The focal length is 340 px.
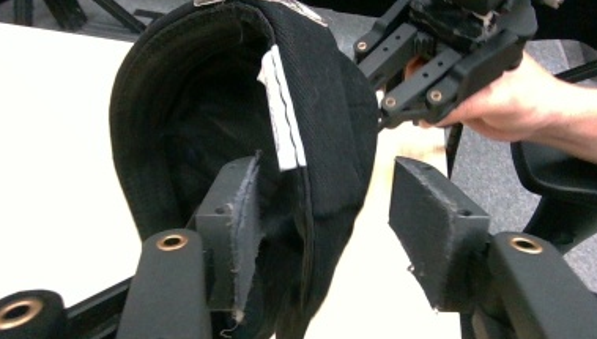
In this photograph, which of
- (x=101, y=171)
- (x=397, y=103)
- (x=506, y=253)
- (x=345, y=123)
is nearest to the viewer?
(x=506, y=253)

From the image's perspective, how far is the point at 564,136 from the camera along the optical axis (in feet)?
0.90

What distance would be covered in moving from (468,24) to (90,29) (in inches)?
55.59

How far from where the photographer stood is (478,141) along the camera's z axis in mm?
1232

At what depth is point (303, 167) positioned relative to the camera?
0.335 ft

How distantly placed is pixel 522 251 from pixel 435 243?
0.02 meters

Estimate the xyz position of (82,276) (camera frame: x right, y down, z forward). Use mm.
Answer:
(-166, 83, 262)

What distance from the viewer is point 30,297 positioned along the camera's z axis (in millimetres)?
54

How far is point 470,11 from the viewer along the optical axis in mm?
192

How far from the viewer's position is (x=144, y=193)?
0.478ft

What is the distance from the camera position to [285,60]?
0.336 feet

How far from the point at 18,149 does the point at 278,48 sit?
33.8 centimetres

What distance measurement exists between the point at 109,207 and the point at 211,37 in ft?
0.82

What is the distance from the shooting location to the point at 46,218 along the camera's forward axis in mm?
285

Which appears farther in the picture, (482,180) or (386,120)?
(482,180)

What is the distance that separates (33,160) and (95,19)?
3.953ft

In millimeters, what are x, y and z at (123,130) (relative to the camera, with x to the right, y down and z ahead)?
(-65, -15, 126)

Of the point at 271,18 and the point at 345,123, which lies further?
the point at 345,123

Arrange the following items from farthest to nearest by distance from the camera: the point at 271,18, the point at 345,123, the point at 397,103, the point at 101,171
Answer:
1. the point at 101,171
2. the point at 397,103
3. the point at 345,123
4. the point at 271,18

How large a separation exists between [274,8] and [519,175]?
338 millimetres

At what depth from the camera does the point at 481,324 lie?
0.07 meters

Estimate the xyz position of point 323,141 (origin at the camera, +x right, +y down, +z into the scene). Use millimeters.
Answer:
(8, -9, 108)

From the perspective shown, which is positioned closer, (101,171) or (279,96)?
(279,96)
